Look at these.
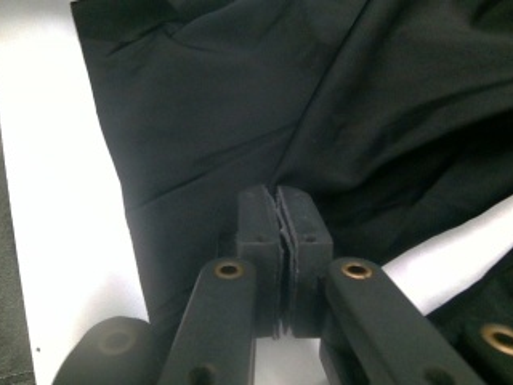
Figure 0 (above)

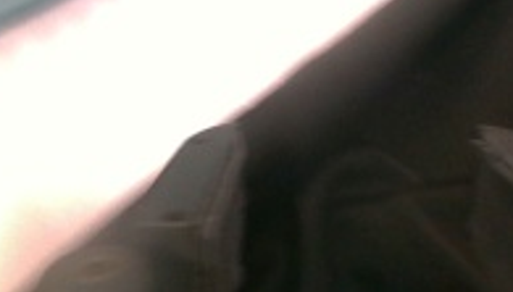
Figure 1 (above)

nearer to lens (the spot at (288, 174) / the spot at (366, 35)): The spot at (288, 174).
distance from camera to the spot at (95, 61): 20.8 cm.
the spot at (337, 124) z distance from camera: 16.0 cm.
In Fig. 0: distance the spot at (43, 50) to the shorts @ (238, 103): 11.8 cm.
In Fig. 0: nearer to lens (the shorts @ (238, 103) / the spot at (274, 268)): The spot at (274, 268).
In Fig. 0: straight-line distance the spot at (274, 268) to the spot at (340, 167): 5.5 cm.
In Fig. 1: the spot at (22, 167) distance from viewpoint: 18.5 cm.
